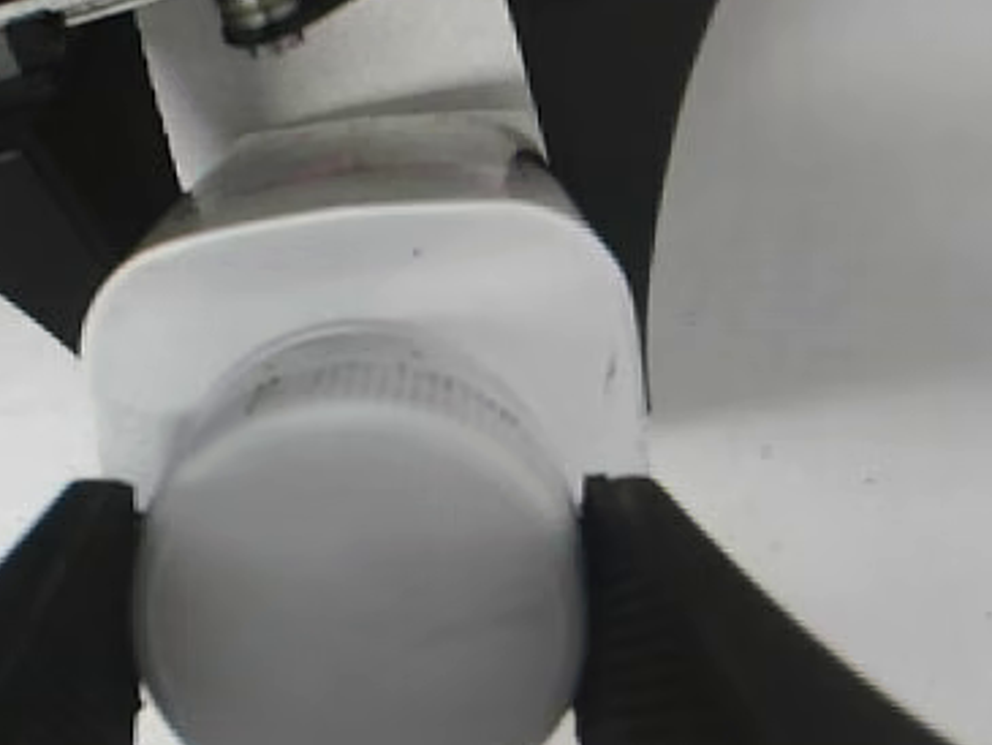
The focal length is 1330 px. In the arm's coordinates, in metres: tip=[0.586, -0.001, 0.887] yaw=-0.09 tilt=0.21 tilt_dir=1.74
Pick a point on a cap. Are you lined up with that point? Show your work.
Cap: pixel (357, 610)
Spot straight below the gripper: (363, 580)
Offset right in the picture ≈ 0.000 m
Offset up in the picture ≈ 0.004 m
Picture right, in the arm's axes = (cos(yaw), sin(yaw)) = (cos(-0.09), sin(-0.09)) = (0.996, -0.090)
Picture up, in the arm's axes = (-sin(yaw), cos(yaw)) = (0.090, 0.996)
Move = offset right × picture right + offset up × picture up = 0.000 × (0.996, -0.090) + 0.004 × (0.090, 0.996) = (0.000, 0.004) m
Target = tip + move = (0.586, -0.001) + (0.000, 0.004) = (0.586, 0.003) m
Length of the move = √(0.000² + 0.004²) = 0.004 m
Lined up (within 0.02 m)? 0.004 < 0.02, so yes
